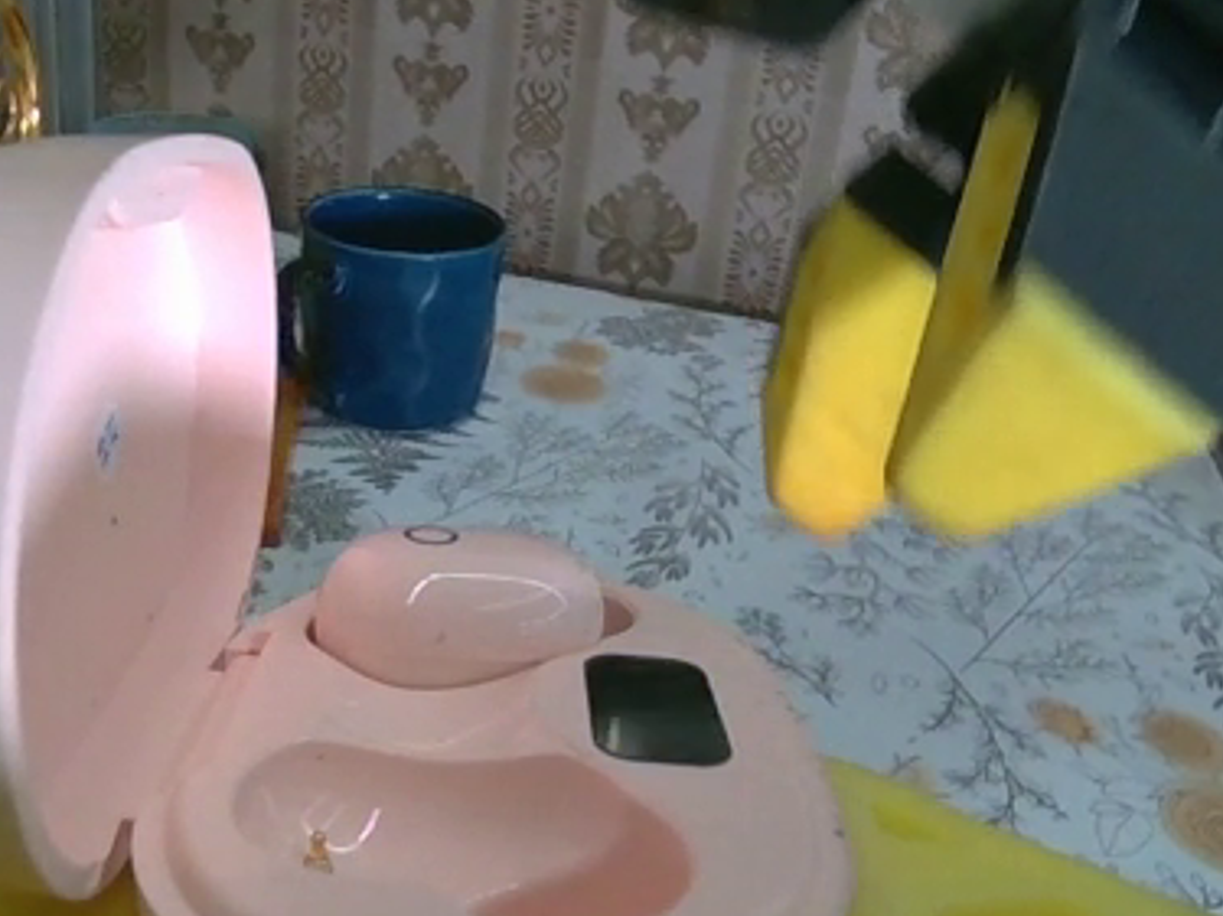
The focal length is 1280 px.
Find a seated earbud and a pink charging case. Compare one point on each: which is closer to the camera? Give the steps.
Seated earbud: at (419, 607), depth ≈ 8.6 cm
Pink charging case: at (621, 881), depth ≈ 6.5 cm
Compare the depths: 6.5 < 8.6
Answer: pink charging case
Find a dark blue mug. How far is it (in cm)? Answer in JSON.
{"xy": [389, 281], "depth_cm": 51.5}
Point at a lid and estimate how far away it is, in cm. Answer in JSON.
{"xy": [14, 588], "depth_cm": 5.1}
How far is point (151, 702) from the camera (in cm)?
7.7
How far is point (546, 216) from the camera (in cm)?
78.9
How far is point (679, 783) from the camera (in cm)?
7.0
